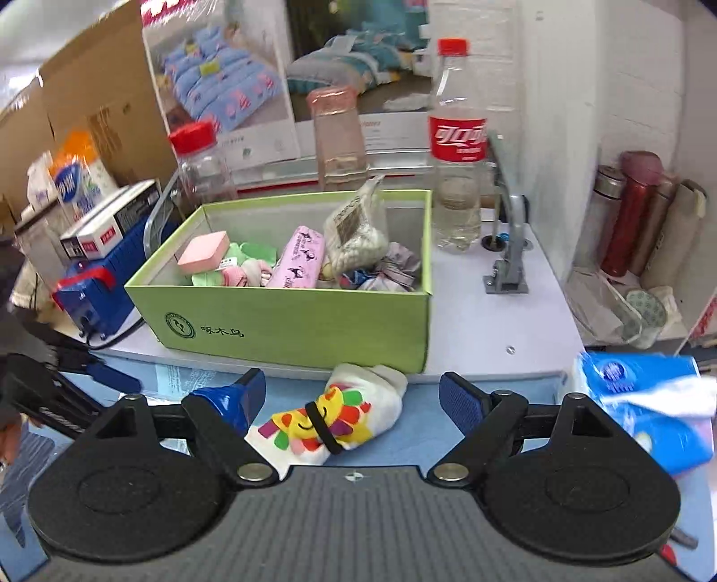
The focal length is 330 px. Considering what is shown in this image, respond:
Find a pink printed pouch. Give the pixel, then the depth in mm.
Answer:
(298, 262), 282 mm

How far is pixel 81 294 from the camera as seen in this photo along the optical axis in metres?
0.31

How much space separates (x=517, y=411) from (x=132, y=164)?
0.65m

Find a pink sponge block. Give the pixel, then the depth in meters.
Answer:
(203, 253), 0.324 meters

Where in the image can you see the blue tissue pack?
(645,416)

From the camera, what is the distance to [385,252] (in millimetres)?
289

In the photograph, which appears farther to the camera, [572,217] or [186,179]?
[186,179]

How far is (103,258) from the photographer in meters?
0.34

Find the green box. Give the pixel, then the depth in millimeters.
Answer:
[286, 320], 244 millimeters

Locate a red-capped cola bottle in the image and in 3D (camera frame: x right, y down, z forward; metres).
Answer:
[456, 147], at (0.098, -0.141, 0.292)

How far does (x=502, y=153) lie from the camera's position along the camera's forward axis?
0.30 m

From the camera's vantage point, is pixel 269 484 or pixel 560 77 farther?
pixel 560 77

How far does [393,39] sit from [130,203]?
1.355ft

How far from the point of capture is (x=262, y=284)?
0.35 meters

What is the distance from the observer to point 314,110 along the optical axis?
12.12 inches

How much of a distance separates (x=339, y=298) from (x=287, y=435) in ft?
0.34

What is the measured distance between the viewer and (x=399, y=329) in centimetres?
22.6

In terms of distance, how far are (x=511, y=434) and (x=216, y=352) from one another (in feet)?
0.94

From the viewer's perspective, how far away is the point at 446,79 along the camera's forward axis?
0.860 feet

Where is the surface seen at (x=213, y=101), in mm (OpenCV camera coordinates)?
(-202, -275, 390)

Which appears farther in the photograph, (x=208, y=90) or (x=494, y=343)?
(x=208, y=90)

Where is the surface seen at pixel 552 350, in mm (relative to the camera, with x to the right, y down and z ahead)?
(176, 51, 258)
